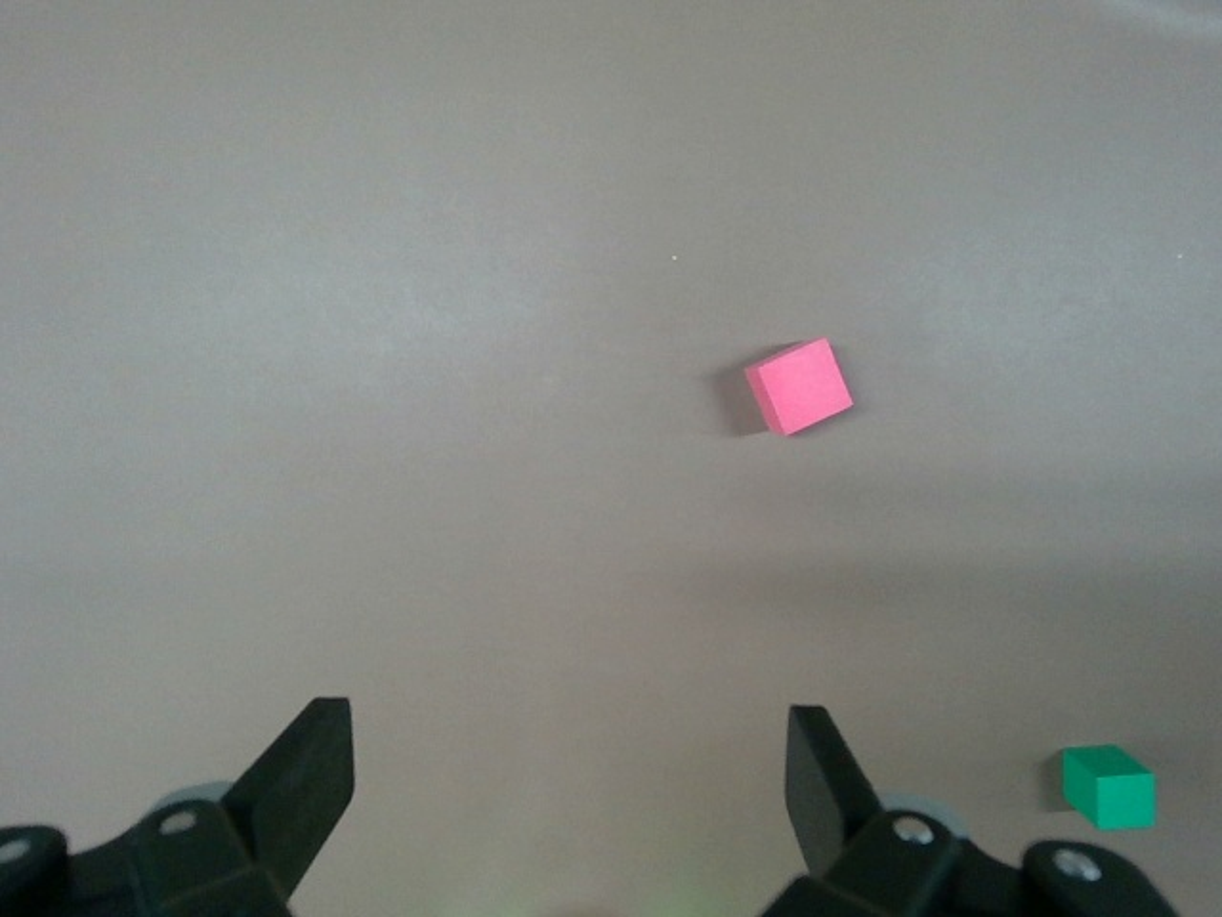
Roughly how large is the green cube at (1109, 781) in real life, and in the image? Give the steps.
Actual size ≈ 7.0 cm
Edges: (1109, 746), (1109, 828)
Size in the image = 828 − 746 = 82 px
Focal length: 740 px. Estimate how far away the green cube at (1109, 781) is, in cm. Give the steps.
Depth = focal length × actual size / size in the image = 740 × 7.0 / 82 = 63.2 cm
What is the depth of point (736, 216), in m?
0.625
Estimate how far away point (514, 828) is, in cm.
69.0
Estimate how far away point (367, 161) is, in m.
0.620
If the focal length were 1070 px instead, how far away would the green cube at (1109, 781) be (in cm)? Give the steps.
Depth = focal length × actual size / size in the image = 1070 × 7.0 / 82 = 91.3 cm
